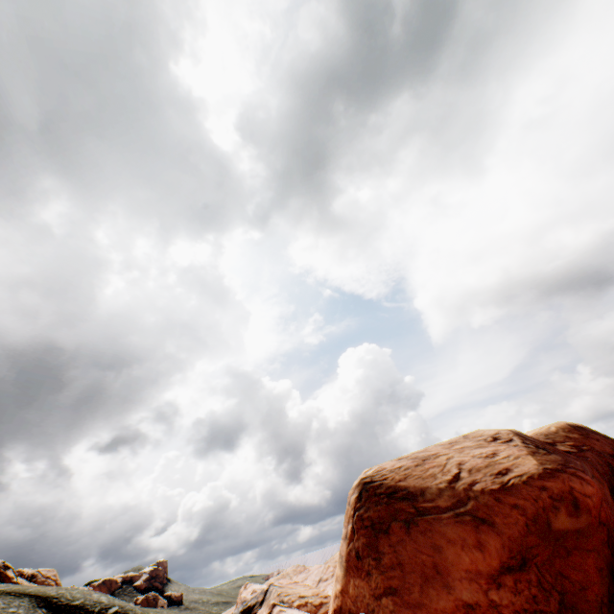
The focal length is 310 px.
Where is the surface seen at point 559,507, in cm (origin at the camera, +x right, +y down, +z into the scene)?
(873, 691, 1060)

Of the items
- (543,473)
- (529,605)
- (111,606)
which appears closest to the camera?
(529,605)

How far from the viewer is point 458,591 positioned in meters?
9.51

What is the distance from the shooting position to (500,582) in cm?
978

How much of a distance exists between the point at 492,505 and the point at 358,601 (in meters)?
6.21

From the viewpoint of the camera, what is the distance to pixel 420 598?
32.8 feet

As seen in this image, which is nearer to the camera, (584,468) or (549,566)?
(549,566)

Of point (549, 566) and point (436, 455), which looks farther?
point (436, 455)

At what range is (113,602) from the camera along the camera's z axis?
4094 centimetres

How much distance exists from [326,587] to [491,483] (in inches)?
787

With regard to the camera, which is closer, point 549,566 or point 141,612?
point 549,566

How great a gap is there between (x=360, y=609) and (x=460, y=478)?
20.2 feet

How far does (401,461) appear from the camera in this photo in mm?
14977

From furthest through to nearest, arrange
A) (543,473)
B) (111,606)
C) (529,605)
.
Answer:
(111,606)
(543,473)
(529,605)

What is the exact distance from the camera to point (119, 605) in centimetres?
3925

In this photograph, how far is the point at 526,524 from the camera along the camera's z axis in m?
10.3

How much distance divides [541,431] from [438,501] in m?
12.5

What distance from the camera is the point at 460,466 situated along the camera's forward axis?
43.1 feet

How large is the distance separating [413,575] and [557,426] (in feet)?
50.7

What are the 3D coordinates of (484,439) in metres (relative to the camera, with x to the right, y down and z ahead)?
(9.09, 6.82, 15.77)

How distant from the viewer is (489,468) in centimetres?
1249

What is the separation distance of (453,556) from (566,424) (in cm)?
1536

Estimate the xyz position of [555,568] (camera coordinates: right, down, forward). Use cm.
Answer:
(826, 868, 1019)
